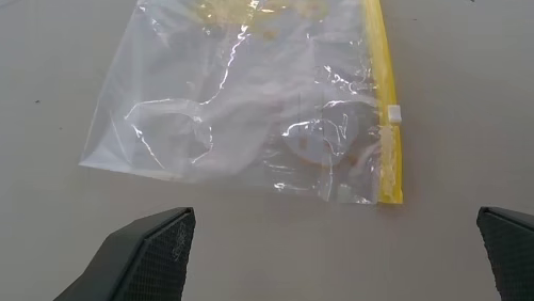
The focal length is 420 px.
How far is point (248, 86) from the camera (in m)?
0.217
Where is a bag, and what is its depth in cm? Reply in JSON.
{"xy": [251, 78], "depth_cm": 22.1}
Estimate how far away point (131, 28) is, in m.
0.246
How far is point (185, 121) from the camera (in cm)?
19.8
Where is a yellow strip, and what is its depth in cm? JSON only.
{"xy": [390, 140], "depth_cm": 20.0}
